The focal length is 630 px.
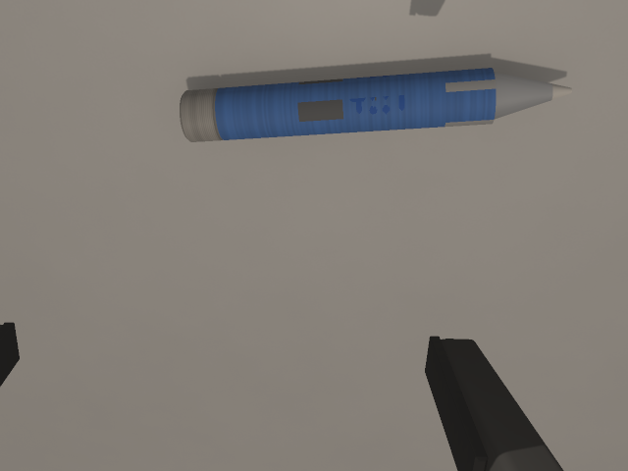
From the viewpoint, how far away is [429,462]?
1.181ft

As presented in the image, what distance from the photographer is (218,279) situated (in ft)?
0.938

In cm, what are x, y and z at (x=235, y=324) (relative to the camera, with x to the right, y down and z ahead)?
(-3.8, 4.3, 30.3)

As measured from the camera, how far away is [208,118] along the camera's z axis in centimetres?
21.6

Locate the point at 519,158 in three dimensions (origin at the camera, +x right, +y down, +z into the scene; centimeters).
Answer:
(7.6, -2.8, 23.6)

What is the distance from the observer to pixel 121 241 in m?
0.277

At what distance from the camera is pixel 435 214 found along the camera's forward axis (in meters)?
0.254

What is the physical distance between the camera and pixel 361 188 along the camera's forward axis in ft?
0.819

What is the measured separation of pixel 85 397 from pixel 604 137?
29.0 centimetres

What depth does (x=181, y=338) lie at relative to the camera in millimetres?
313

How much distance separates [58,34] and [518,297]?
212 mm

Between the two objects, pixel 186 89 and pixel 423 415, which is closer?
pixel 186 89

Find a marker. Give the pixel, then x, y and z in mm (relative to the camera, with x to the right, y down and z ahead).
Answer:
(359, 104), at (15, -43, 209)

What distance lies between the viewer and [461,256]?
26.7 centimetres

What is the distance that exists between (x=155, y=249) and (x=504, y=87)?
16.0 centimetres

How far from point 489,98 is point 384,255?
88 mm
